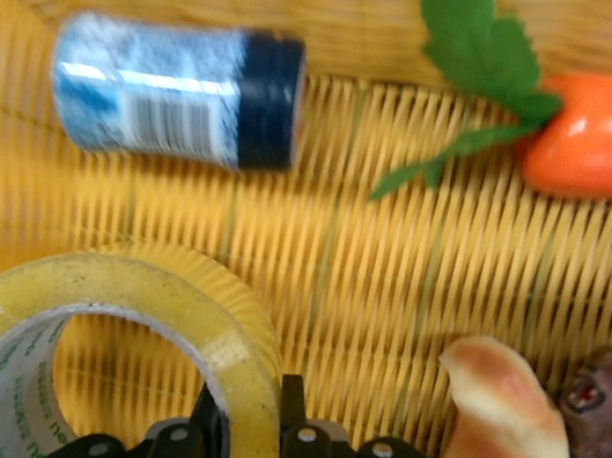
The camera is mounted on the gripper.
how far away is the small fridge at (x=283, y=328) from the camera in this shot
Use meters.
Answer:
Not in view.
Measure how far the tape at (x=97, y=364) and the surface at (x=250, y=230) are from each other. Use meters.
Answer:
Approx. 0.098 m.
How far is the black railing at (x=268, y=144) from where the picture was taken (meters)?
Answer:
Not in the image.
